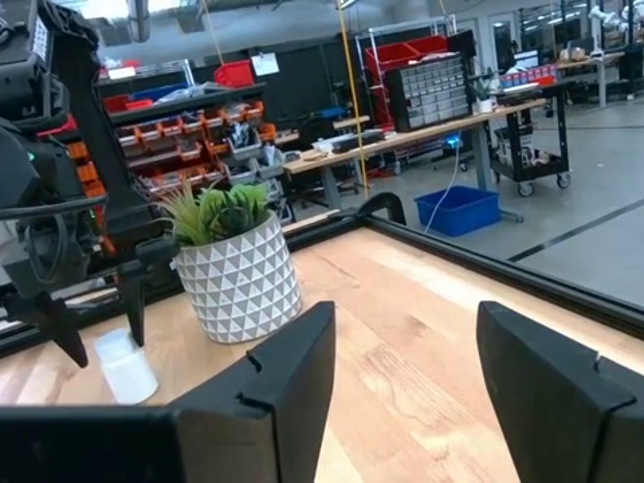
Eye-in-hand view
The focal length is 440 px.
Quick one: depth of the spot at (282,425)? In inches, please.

2.5 in

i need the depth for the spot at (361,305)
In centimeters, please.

51.9 cm

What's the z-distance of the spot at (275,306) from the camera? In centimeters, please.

51.2 cm

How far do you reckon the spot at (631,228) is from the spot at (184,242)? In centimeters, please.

246.4 cm

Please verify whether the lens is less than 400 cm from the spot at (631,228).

yes

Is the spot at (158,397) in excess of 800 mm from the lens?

no

